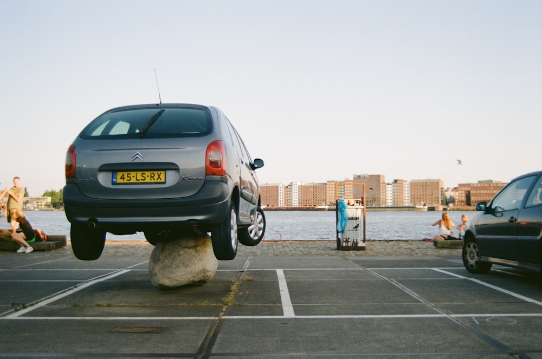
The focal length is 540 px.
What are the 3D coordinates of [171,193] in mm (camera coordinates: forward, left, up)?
(5602, 1036, -147)

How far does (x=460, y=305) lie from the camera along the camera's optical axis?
651 cm

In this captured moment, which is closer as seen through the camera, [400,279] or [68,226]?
[400,279]

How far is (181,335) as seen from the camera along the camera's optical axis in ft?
16.2

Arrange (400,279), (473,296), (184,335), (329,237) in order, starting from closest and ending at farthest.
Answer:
(184,335)
(473,296)
(400,279)
(329,237)

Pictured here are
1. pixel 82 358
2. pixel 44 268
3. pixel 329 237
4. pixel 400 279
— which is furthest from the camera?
pixel 329 237

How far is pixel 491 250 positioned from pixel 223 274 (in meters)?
4.79

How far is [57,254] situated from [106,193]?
33.6 ft

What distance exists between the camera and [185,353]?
168 inches

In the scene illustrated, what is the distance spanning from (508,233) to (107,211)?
6.32 m

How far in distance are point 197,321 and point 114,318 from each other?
986mm

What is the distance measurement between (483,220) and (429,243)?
10.5 meters

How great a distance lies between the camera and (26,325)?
17.7 feet

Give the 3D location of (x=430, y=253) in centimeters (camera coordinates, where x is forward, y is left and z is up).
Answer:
(1537, -455, -212)

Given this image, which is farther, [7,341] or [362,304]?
[362,304]

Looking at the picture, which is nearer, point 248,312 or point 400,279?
point 248,312

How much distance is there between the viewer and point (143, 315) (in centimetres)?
600

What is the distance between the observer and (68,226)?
73938mm

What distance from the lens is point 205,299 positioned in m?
7.14

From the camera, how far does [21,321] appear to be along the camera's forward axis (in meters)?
5.56

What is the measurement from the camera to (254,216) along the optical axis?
326 inches

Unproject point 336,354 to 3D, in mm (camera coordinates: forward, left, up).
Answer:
(4254, -517, -1389)

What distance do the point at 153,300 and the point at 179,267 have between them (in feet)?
2.70
